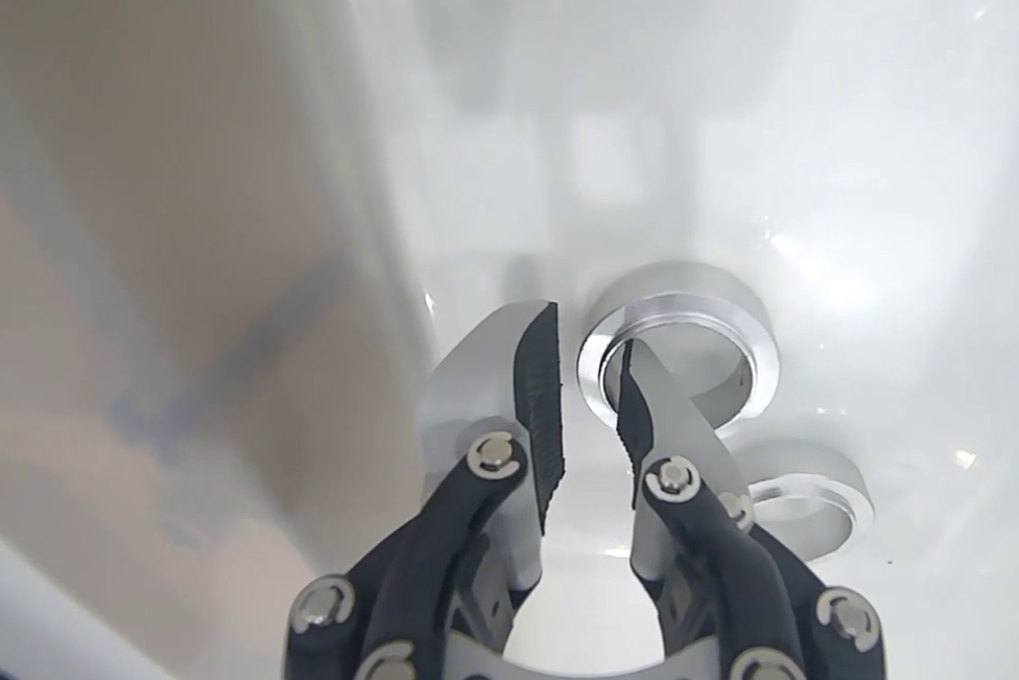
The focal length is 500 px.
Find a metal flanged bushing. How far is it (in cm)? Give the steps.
Location: (667, 295)
Edge pixels: (583, 343), (776, 347)
Span in the image = sqrt((776 - 583)**2 + (347 - 343)**2) = 193 px
True span ~ 4.7 cm
Depth = focal length * true span / span in the image = 500 * 4.7 / 193 = 12.2 cm
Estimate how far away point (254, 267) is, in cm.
8.9
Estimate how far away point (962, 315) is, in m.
0.119
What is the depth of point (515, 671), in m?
0.061
